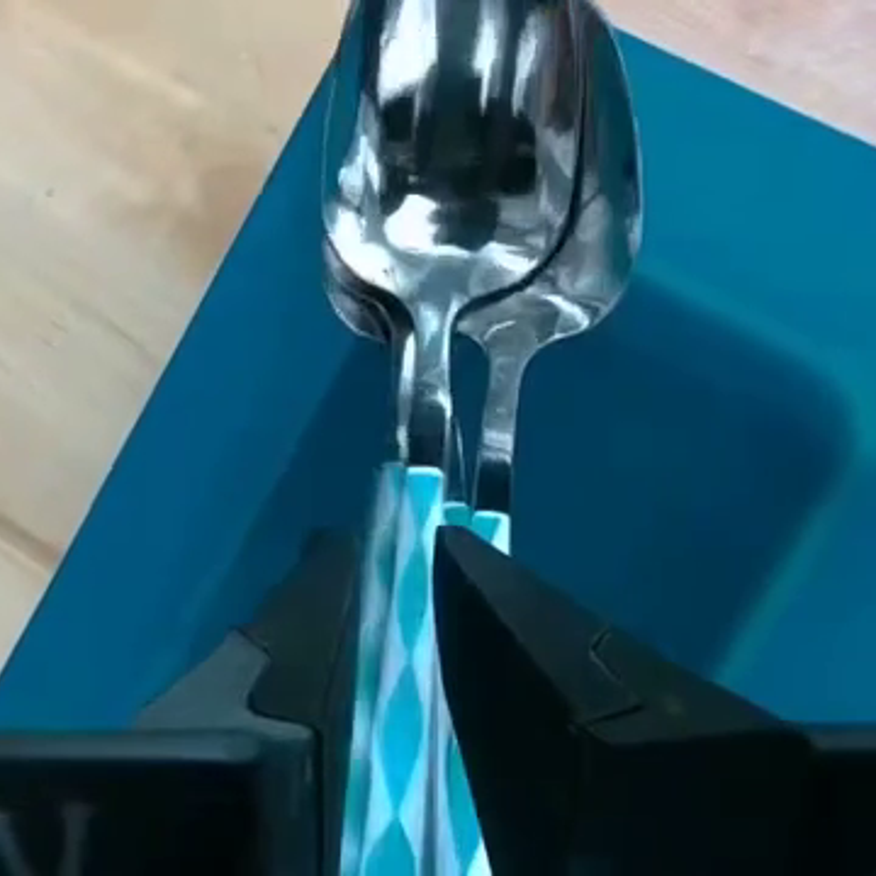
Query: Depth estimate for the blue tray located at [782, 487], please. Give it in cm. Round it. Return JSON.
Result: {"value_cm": 17}
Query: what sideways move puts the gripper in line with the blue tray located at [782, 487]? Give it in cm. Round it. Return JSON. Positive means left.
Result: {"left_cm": -8}
